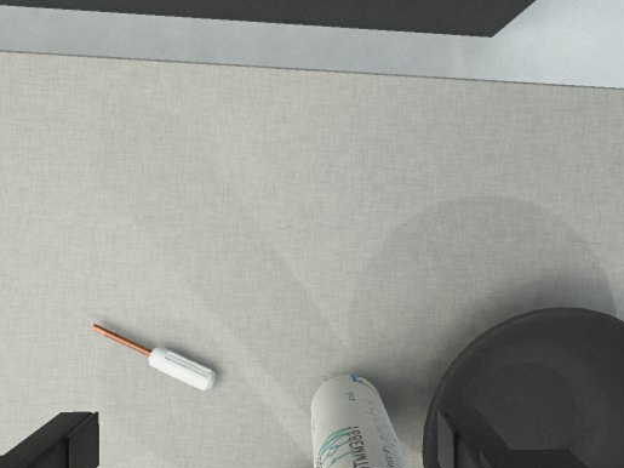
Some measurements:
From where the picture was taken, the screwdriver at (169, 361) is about 345 mm away.
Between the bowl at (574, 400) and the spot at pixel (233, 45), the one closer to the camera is the bowl at (574, 400).
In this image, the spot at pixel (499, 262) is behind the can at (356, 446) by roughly 105 mm.
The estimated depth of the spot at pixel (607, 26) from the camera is 981 mm.
